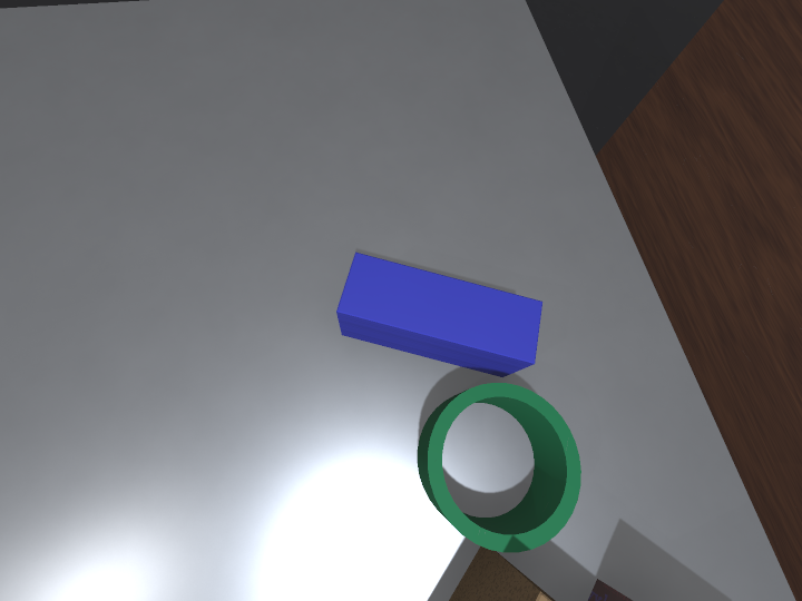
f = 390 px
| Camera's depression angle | 70° |
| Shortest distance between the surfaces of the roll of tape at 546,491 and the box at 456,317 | 1.3 centimeters |
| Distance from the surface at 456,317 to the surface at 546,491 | 12.6 centimeters |
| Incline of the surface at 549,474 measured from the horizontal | 90° |
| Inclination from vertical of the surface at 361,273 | 90° |
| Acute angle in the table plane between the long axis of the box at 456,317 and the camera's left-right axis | 14° |
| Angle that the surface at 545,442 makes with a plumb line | 0° |
